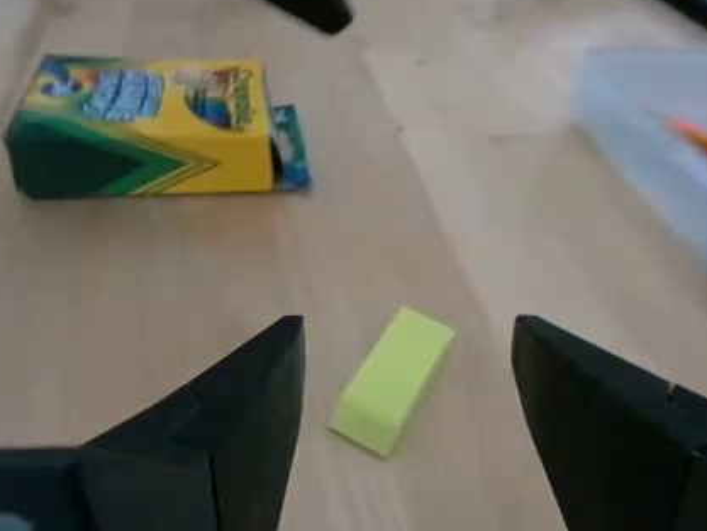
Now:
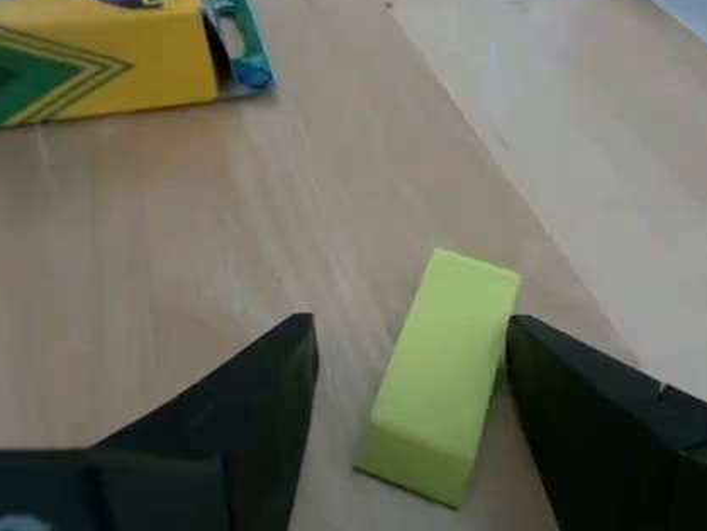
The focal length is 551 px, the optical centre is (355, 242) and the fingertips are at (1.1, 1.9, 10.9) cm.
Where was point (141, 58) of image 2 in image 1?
[224, 161]
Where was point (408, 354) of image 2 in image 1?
[371, 367]
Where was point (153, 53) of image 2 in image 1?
[233, 158]
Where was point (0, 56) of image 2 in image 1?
[136, 153]
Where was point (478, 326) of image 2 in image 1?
[422, 358]
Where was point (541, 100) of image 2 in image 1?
[498, 211]
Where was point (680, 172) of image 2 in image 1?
[584, 272]
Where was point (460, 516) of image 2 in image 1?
[387, 463]
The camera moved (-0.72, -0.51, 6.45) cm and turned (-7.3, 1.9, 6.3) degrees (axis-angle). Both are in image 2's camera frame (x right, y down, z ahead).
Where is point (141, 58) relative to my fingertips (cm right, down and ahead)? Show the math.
Same point in image 1: (224, 161)
Lens distortion: small
Without the rotation = (224, 161) rotated by (7.3, -1.9, -6.3) degrees = (189, 103)
Shift in x = 189 - 141 = 48 px
Pixels from centre = 189 - 355 = -166 px
Depth = (focal length * move right - pixels from centre * move ahead) / shift = (551 * (-0.72) - (-166) * 6.45) / 48 = (-396.72 - (-1070.7)) / 48 = 673.98 / 48 = 14.0 cm
Right of the camera = (x - centre x) * depth / focal length = (141 - 355) * 14.0 / 551 = -5.4 cm
Down from the camera = (y - centre y) * depth / focal length = (58 - 242) * 14.0 / 551 = -4.7 cm
Offset = (right, down, depth) - fingertips = (-5.4, -4.7, 14.0) - (1.1, 1.9, 10.9) = (-6.5, -6.6, 3.1) cm
If I closed now, would that point be between the fingertips? no
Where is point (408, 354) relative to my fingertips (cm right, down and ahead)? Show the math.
Same point in image 1: (371, 367)
Lens distortion: small
Without the rotation = (371, 367) rotated by (7.3, -1.9, -6.3) degrees = (362, 293)
Shift in y = 293 - 354 = -61 px
Pixels from centre = 293 - 242 = 51 px
Depth = (focal length * move down - pixels from centre * move ahead) / shift = (551 * (-0.51) - 51 * 6.45) / (-61) = (-281.01 - 328.95) / (-61) = -609.96 / (-61) = 10.0 cm
Right of the camera = (x - centre x) * depth / focal length = (408 - 355) * 10.0 / 551 = 1.0 cm
Down from the camera = (y - centre y) * depth / focal length = (354 - 242) * 10.0 / 551 = 2.0 cm
Offset = (right, down, depth) - fingertips = (1.0, 2.0, 10.0) - (1.1, 1.9, 10.9) = (-0.1, 0.1, -0.9) cm
If I closed now, would that point be between the fingertips? yes
